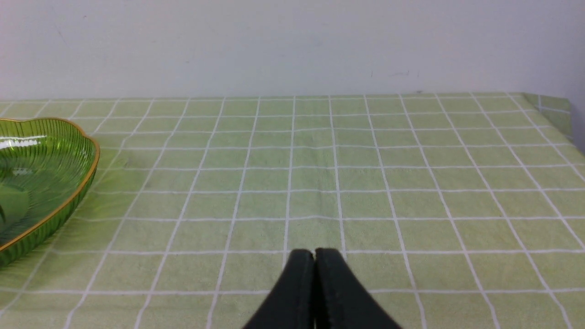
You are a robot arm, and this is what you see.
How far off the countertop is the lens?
about 24.8 centimeters

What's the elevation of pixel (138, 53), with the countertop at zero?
about 6.1 centimeters

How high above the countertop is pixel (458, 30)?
about 8.4 centimeters

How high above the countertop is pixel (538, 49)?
about 5.9 centimeters

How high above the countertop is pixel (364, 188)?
about 0.0 centimeters

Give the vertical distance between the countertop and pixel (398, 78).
about 2.1 centimeters

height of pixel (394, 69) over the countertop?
about 3.5 centimeters

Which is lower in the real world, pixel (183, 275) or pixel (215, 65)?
pixel (183, 275)

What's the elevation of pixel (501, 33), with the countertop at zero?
about 8.0 centimeters

